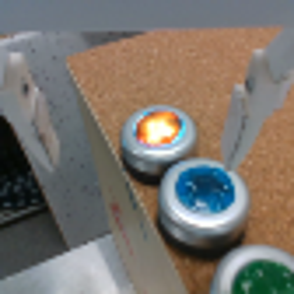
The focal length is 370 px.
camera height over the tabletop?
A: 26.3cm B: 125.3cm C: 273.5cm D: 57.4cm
A
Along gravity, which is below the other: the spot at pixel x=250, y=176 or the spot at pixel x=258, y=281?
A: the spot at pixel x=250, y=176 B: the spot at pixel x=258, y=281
A
